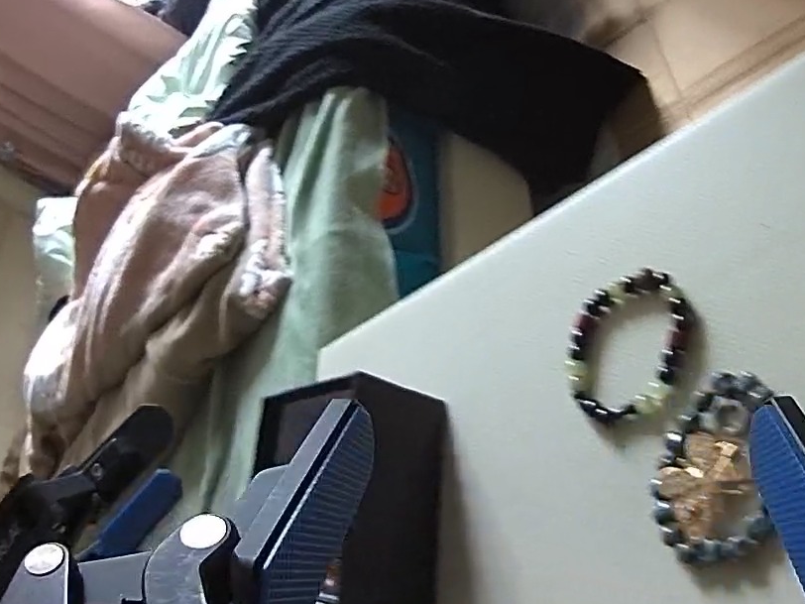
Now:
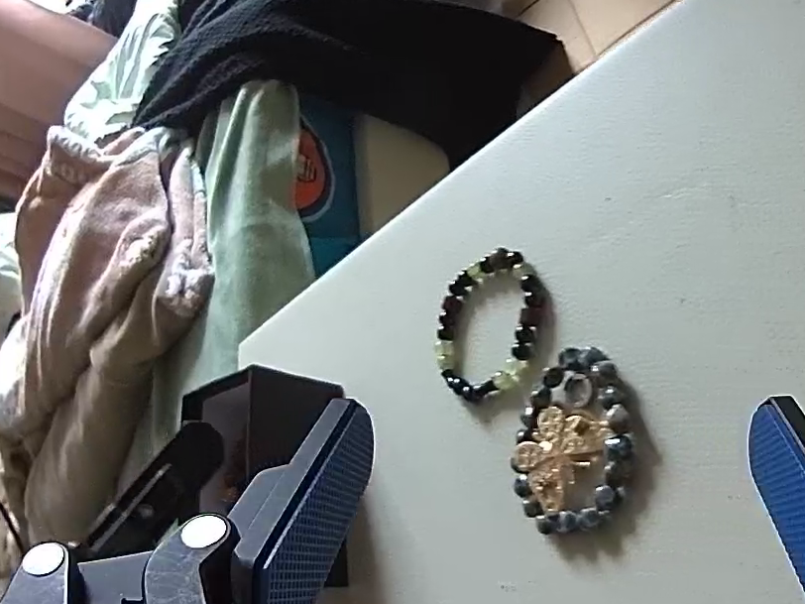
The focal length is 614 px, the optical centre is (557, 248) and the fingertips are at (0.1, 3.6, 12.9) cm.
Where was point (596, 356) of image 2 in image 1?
[752, 382]
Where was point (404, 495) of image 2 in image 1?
[514, 519]
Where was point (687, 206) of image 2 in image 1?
out of view
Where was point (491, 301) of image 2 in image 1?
[631, 322]
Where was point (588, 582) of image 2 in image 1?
out of view
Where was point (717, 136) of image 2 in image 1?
out of view
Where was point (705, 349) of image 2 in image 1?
out of view
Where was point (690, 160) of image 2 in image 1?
out of view
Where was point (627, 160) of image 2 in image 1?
[785, 189]
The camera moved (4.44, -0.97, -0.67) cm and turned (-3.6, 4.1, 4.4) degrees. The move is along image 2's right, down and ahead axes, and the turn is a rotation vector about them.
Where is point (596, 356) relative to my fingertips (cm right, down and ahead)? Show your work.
Same point in image 1: (752, 382)
Lens distortion: too large to triangulate
Depth ≈ 22.6 cm
Right of the camera = (x - centre x) × depth / focal length = (596 - 557) × 22.6 / 614 = 1.4 cm
Down from the camera = (y - centre y) × depth / focal length = (356 - 248) × 22.6 / 614 = 4.0 cm
Offset = (right, down, depth) - fingertips = (1.4, 4.0, 22.6) - (0.1, 3.6, 12.9) = (1.3, 0.4, 9.7) cm
Between the fingers? no
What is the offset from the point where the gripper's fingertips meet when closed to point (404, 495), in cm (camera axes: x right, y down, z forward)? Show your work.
Same point in image 1: (514, 519)
Lens distortion: too large to triangulate
Depth ≈ 27.1 cm
Right of the camera ≈ -7.3 cm
Down from the camera ≈ 11.8 cm
Offset = (right, down, depth) - fingertips = (-7.3, 11.8, 27.1) - (0.1, 3.6, 12.9) = (-7.4, 8.2, 14.2) cm
Between the fingers? no
